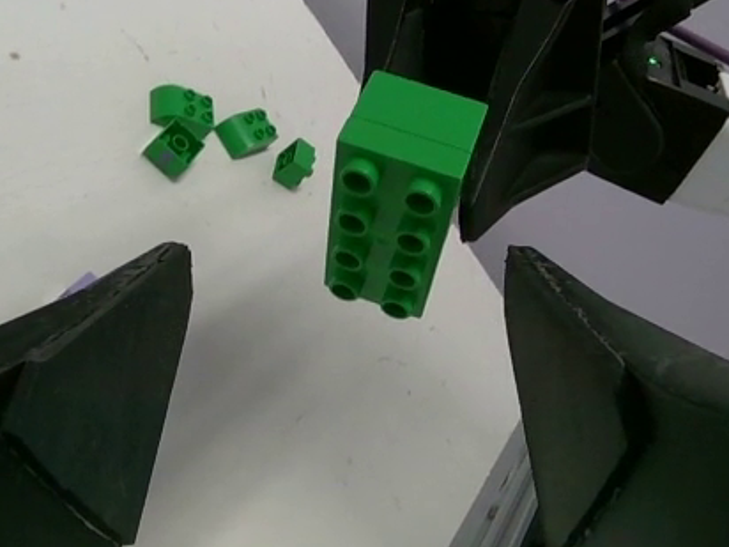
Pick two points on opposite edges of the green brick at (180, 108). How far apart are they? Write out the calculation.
True span: about 5.1 cm
Edges: (150, 99), (212, 119)
Span in pixels = sqrt((212 - 150)^2 + (119 - 99)^2) = 65 px
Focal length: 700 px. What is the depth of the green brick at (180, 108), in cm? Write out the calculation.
Depth = focal length * true span / span in pixels = 700 * 5.1 / 65 = 54.9 cm
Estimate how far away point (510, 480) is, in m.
0.635
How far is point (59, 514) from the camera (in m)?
0.089
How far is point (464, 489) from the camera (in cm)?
58.6
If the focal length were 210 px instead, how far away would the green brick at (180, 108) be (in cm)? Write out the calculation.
Depth = focal length * true span / span in pixels = 210 * 5.1 / 65 = 16.5 cm
